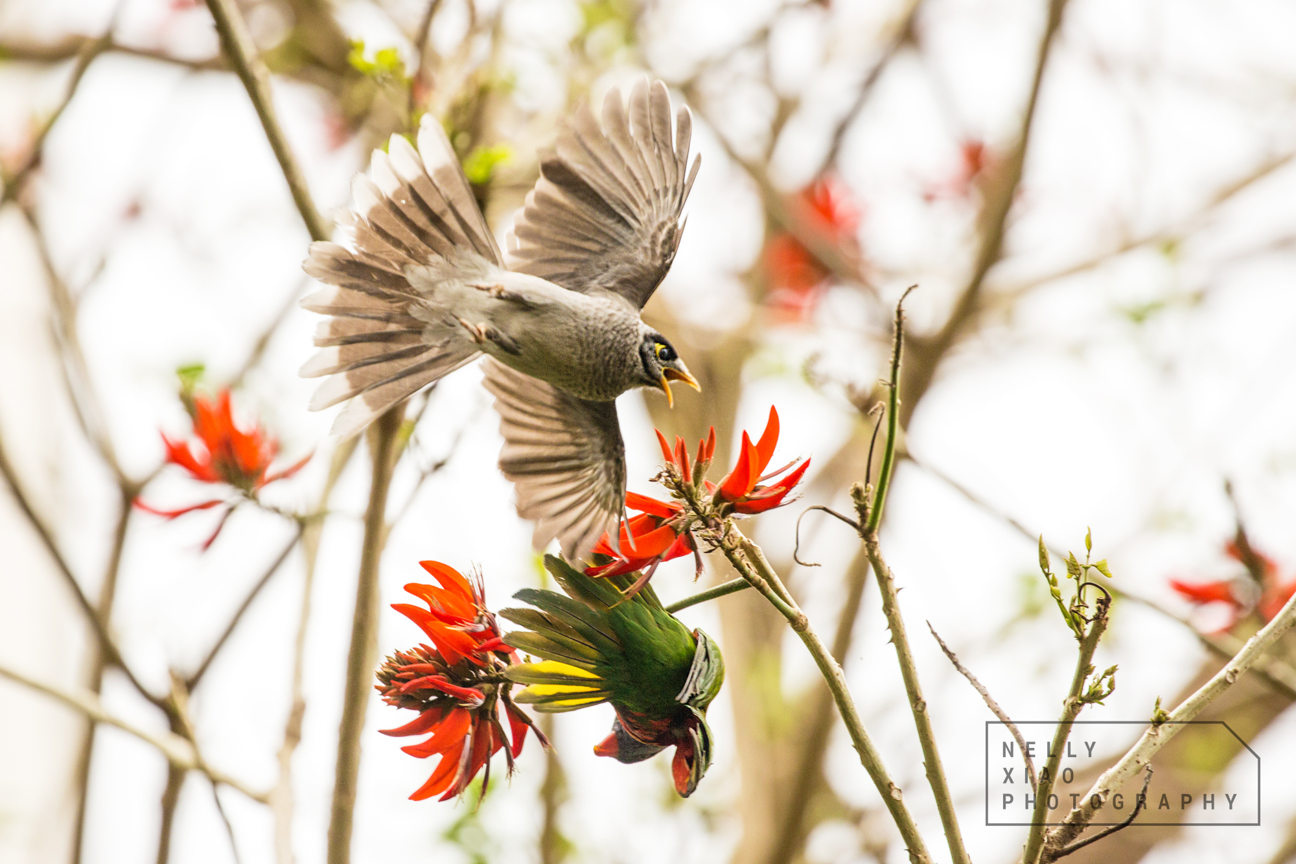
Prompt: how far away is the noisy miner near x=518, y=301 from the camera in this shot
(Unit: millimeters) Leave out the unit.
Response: 949

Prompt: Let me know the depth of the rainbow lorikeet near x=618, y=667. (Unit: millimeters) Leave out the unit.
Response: 759

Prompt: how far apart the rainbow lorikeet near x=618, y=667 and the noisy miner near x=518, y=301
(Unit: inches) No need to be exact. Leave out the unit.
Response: 11

